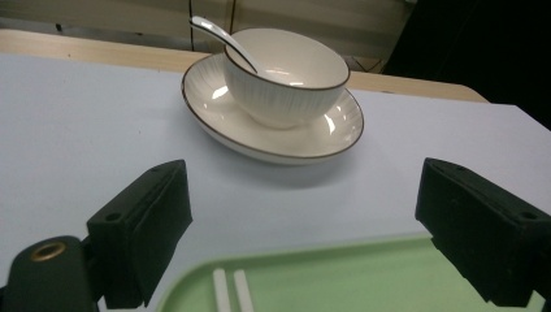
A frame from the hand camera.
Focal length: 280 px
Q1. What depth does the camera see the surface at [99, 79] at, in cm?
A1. Estimated at 28.0 centimeters.

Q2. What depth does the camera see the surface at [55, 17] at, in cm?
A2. Estimated at 118.8 centimeters.

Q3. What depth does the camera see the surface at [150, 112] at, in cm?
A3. Estimated at 26.5 centimeters.

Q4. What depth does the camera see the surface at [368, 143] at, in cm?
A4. Estimated at 31.3 centimeters.

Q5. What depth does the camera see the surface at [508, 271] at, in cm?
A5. Estimated at 6.3 centimeters.

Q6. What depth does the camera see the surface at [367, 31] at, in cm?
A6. Estimated at 164.3 centimeters.

